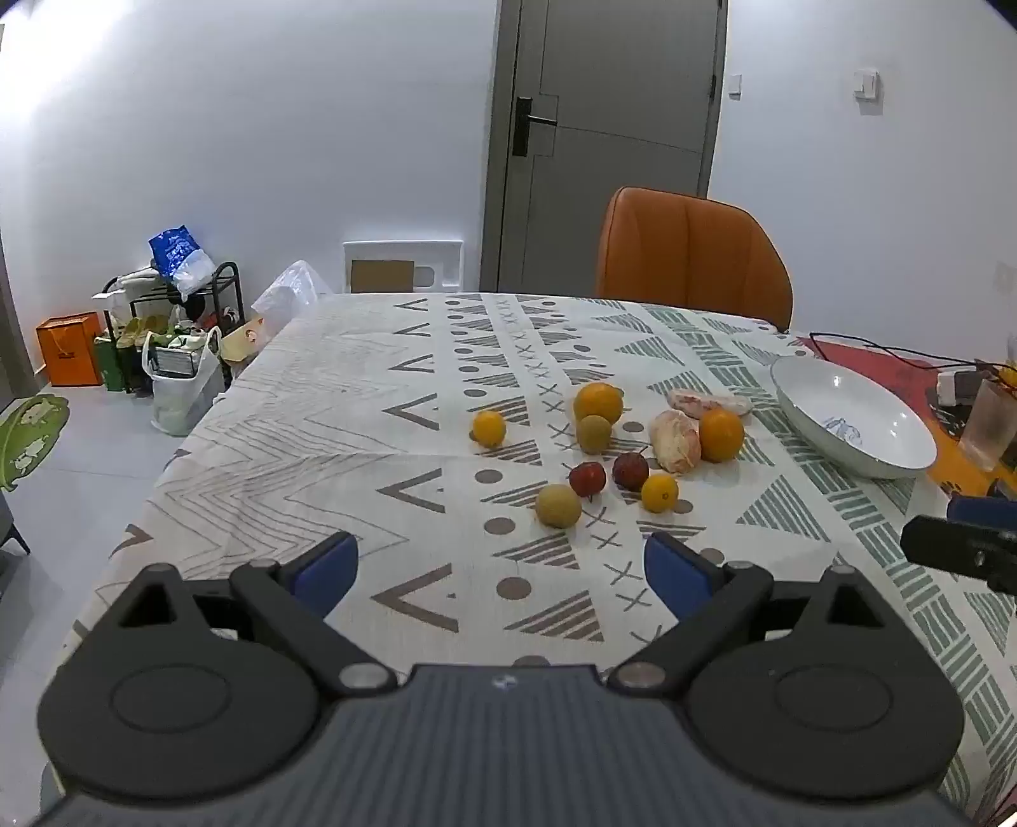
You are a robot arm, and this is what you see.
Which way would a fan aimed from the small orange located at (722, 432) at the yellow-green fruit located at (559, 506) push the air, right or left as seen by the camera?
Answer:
left
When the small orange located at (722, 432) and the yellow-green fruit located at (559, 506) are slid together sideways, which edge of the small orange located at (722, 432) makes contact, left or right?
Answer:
left
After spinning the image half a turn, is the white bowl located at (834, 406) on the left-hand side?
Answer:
yes
